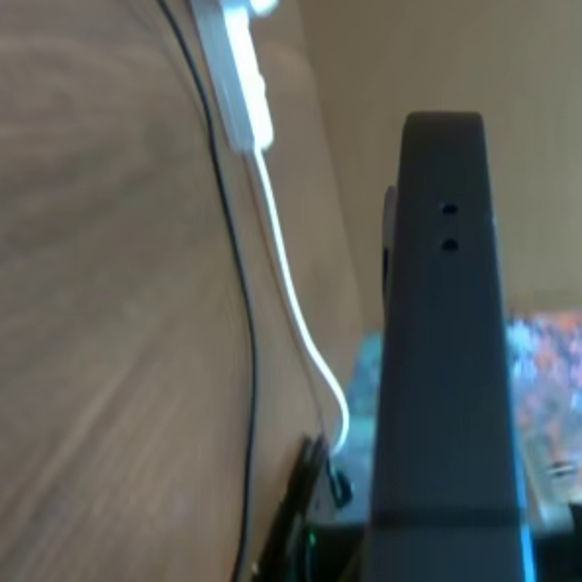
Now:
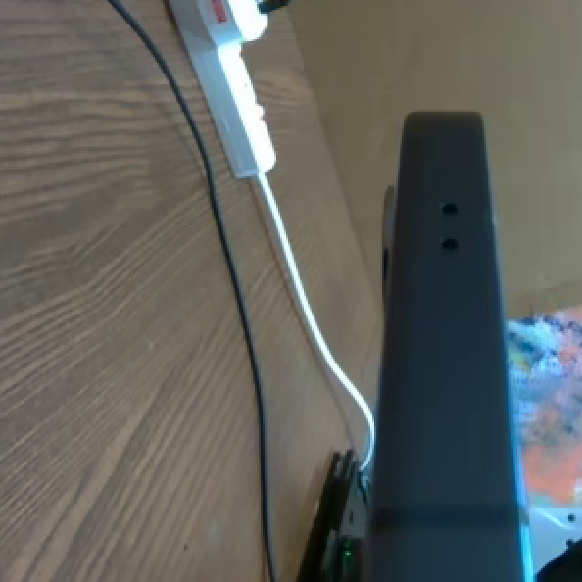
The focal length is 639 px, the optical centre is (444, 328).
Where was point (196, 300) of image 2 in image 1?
[182, 270]
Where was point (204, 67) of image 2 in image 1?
[209, 31]
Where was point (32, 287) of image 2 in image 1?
[17, 238]
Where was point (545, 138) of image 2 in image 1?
[542, 142]
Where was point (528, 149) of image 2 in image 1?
[524, 152]
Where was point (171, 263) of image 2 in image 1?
[160, 229]
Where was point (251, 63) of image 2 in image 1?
[257, 37]
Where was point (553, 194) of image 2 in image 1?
[544, 199]
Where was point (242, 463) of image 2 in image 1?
[214, 440]
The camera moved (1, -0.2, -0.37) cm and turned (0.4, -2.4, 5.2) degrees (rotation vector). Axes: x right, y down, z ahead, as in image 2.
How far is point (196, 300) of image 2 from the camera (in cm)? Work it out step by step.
In image 1: (182, 270)
Lens distortion: small
Without the rotation = (182, 270) rotated by (-0.4, 2.4, -5.2) degrees = (209, 298)
Disparity in x = 209 - 196 = 13 px
Pixels from centre = 209 - 444 = -235 px
Depth = (focal length * move right - pixels from centre * move ahead) / disparity = (639 * 1 - (-235) * (-0.37)) / 13 = (639 - 86.95) / 13 = 552.05 / 13 = 42.5 cm
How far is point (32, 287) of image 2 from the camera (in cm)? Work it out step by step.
In image 1: (17, 238)
Lens distortion: small
Without the rotation = (17, 238) rotated by (-0.4, 2.4, -5.2) degrees = (49, 282)
Disparity in x = 49 - 32 = 17 px
Pixels from centre = 49 - 444 = -395 px
Depth = (focal length * move right - pixels from centre * move ahead) / disparity = (639 * 1 - (-395) * (-0.37)) / 17 = (639 - 146.15) / 17 = 492.85 / 17 = 29.0 cm
